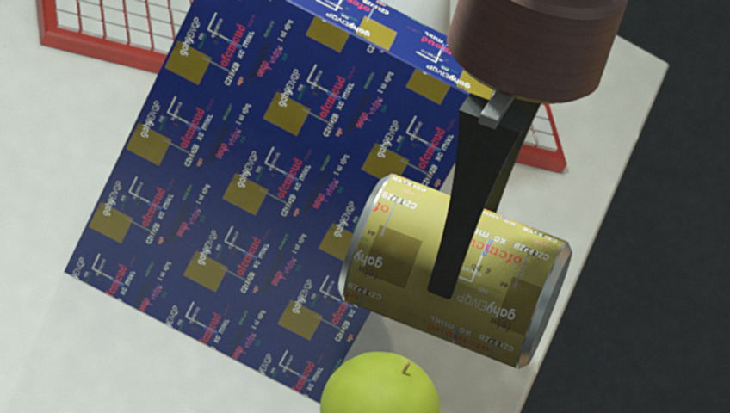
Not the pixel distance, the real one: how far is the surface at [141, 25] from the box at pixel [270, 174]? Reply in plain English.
About 35 centimetres apart.

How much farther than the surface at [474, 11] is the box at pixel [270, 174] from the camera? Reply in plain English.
Depth difference is 42 centimetres.

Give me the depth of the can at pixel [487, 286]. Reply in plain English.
Estimated at 157 centimetres.

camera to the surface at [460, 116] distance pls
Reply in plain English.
Somewhere near 150 centimetres.

